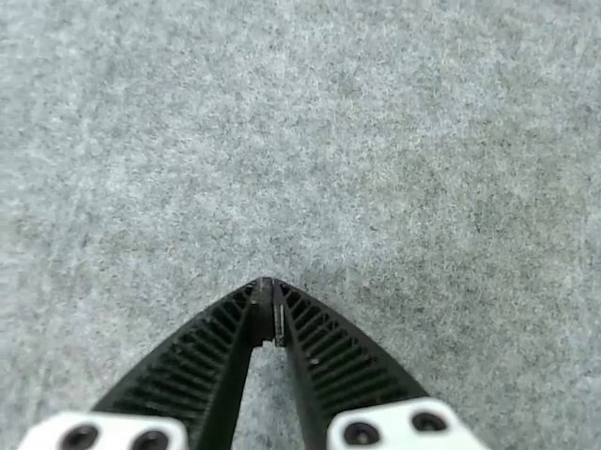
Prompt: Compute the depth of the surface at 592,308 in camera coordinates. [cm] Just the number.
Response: 14.7

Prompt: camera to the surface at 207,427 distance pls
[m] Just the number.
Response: 0.075

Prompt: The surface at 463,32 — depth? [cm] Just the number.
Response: 17.1

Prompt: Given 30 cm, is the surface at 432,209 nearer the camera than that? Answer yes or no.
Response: yes

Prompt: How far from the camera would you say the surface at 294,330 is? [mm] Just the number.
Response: 102

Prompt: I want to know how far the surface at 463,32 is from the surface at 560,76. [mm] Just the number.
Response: 41

